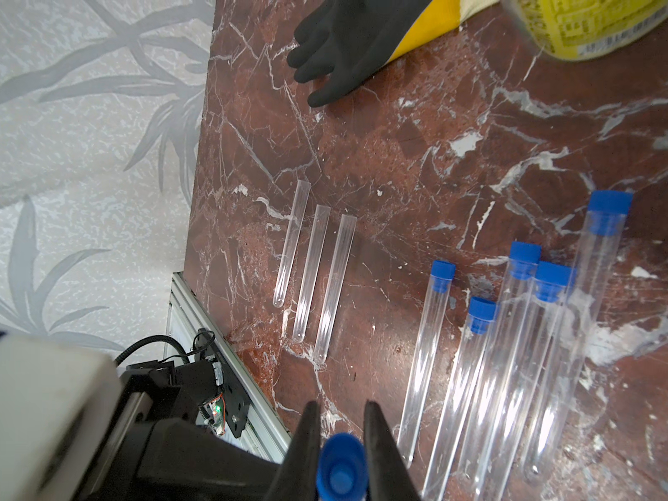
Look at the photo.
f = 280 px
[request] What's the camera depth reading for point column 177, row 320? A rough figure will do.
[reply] 26 in
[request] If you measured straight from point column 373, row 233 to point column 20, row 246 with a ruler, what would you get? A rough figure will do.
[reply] 25 in
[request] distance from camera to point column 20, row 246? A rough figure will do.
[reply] 20 in
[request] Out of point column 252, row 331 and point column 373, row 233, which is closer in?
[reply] Point column 373, row 233
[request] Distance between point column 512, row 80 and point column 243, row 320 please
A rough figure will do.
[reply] 16 in
